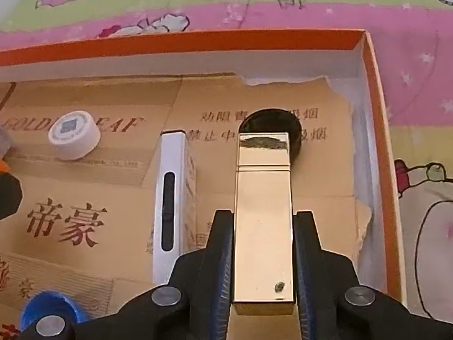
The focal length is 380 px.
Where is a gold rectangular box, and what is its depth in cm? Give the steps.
Position in the image: (265, 236)
Endpoints: (234, 223), (291, 223)
Size in the image = 291 − 234 = 57 px
True size ≈ 1.8 cm
Distance from the camera = focal length × true size / size in the image = 380 × 1.8 / 57 = 12.0 cm
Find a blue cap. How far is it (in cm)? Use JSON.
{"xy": [44, 304], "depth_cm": 12.8}
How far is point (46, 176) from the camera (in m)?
0.187
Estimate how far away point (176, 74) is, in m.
0.235
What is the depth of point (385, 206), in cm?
13.9
